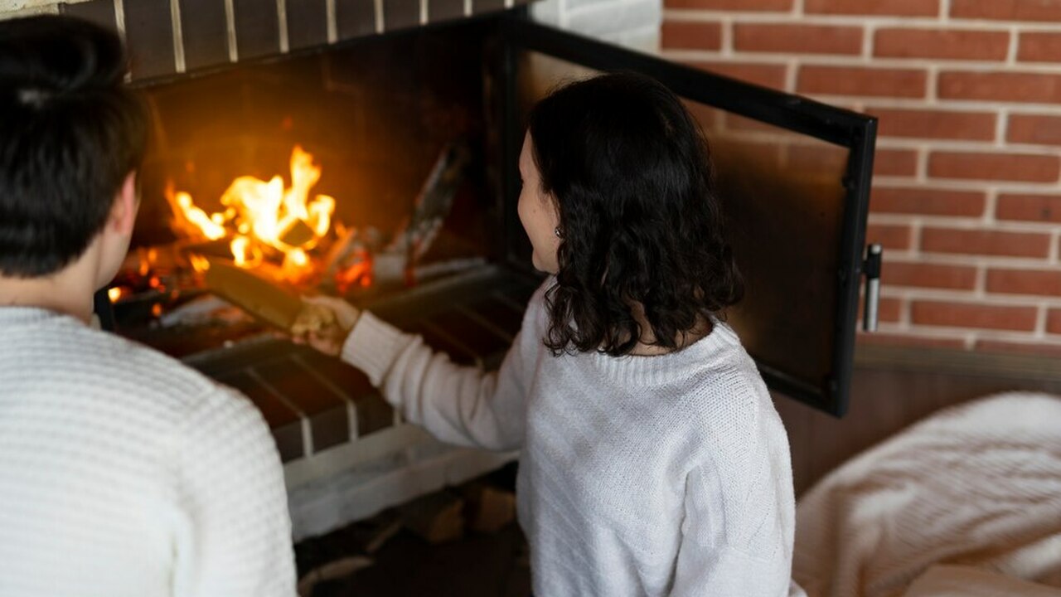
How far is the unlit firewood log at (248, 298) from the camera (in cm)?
193.9
